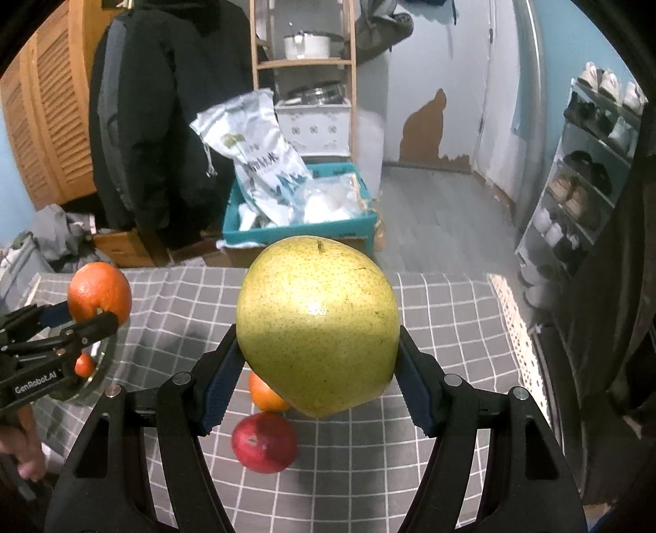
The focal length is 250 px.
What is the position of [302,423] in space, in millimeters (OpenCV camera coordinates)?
(-17, 191, 262)

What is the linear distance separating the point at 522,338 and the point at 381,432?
25.0 cm

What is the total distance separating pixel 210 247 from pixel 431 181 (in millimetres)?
1322

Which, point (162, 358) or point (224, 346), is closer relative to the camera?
point (224, 346)

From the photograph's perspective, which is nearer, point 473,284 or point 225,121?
point 473,284

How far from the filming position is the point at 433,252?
971 millimetres

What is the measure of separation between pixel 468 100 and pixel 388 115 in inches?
22.38

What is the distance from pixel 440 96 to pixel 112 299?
174.6 cm

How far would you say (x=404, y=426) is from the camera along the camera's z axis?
0.247 m

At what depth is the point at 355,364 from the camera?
83 mm

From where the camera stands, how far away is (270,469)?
7.42 inches

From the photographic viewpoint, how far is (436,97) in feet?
3.877

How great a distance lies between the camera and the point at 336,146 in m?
0.703

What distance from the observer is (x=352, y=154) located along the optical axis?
0.721 meters

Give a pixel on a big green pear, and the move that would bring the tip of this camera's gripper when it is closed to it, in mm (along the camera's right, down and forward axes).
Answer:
(318, 324), offset (-1, -17, -46)

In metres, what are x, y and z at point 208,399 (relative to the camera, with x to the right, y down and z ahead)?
(-0.034, 0.042, 0.066)

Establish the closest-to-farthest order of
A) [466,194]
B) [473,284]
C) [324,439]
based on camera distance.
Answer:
[324,439] < [473,284] < [466,194]

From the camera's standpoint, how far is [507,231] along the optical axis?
3.508 ft
